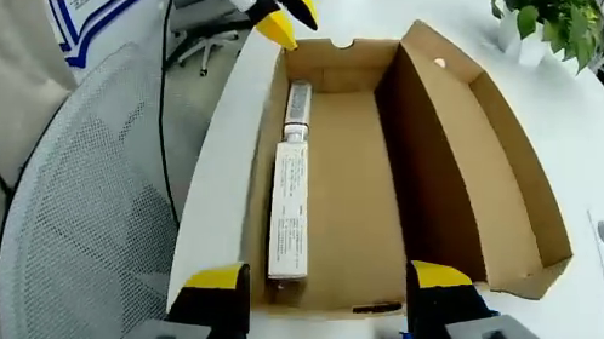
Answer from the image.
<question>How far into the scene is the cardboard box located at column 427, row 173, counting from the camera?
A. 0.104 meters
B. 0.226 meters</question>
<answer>B</answer>
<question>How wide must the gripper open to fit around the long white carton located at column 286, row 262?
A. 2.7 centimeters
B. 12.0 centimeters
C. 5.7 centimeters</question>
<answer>A</answer>
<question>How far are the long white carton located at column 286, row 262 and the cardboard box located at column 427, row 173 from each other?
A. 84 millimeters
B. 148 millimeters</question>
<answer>B</answer>
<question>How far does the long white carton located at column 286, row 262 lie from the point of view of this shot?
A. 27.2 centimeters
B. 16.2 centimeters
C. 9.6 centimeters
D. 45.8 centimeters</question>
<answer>B</answer>
